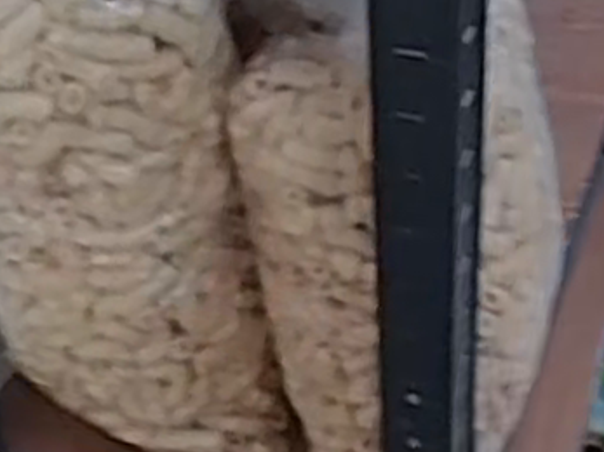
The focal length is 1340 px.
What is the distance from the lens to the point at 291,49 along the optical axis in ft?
2.079

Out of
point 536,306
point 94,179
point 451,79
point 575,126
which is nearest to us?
point 451,79

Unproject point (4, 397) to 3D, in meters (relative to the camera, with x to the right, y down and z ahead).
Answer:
(-0.170, 0.098, 0.781)

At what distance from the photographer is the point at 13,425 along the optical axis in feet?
2.557

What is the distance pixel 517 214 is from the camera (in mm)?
672

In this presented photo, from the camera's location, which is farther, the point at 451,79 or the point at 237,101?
the point at 237,101

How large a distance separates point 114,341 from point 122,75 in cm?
15.8

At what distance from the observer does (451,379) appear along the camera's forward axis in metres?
0.645

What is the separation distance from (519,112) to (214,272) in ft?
0.594

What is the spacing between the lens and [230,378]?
0.737 metres

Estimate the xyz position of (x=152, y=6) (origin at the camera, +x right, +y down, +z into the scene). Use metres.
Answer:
(-0.066, -0.098, 0.592)

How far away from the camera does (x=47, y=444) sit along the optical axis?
2.541ft

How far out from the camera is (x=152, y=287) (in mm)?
684

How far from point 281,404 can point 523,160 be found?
0.675 feet

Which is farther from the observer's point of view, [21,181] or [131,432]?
[131,432]

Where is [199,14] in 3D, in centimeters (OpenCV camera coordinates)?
(-4.7, -9.7, 61.4)

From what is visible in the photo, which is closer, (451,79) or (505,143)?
(451,79)

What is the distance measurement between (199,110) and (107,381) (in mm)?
165

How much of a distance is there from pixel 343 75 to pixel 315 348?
155 mm

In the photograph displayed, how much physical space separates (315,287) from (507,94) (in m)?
0.137

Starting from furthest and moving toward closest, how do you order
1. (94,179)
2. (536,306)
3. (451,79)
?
(536,306)
(94,179)
(451,79)

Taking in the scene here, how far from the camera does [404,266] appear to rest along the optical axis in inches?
23.47

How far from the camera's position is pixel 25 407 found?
2.554 feet
